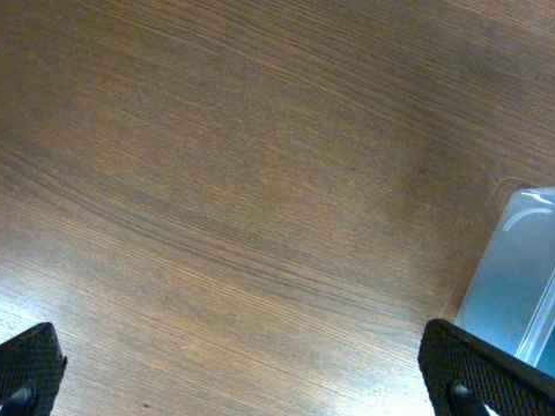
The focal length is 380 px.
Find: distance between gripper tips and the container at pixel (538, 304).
about 201 mm
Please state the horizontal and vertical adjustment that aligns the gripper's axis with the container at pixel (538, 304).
right: 165 mm, down: 67 mm
